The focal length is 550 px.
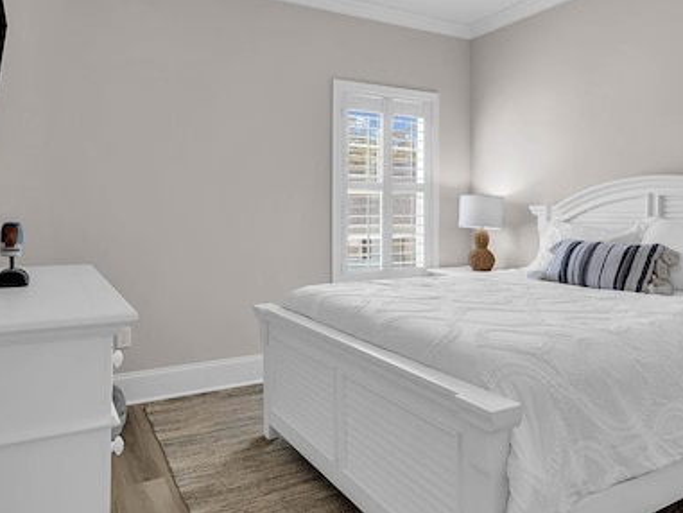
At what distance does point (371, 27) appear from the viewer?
4.22 metres

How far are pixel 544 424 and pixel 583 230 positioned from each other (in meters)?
2.32

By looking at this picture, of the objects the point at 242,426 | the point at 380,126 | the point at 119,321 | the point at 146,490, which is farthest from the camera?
the point at 380,126

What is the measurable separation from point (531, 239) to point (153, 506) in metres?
3.25

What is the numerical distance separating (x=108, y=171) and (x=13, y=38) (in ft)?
2.94

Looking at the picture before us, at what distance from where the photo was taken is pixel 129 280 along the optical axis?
3397 mm

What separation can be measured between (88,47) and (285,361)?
7.29 feet

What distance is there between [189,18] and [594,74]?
2801 mm

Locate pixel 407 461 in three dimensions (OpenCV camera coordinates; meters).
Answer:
(0.21, 0.66, 1.84)

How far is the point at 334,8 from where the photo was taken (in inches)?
157

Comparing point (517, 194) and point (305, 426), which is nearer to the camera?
point (305, 426)

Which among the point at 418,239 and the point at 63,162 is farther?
the point at 418,239

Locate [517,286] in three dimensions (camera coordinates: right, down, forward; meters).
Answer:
(0.95, 0.15, 3.03)

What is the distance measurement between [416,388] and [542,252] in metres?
2.27

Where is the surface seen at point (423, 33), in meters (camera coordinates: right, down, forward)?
(0.69, -1.89, 4.49)

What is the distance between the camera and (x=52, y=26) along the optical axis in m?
3.06

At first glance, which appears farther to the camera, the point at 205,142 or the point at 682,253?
the point at 205,142

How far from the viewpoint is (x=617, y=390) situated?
174cm

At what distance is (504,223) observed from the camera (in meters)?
4.53

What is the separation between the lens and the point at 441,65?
4.62 m

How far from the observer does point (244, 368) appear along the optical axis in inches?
150

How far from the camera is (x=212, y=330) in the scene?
3696 millimetres

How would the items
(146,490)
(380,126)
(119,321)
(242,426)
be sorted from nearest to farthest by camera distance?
(119,321), (146,490), (242,426), (380,126)
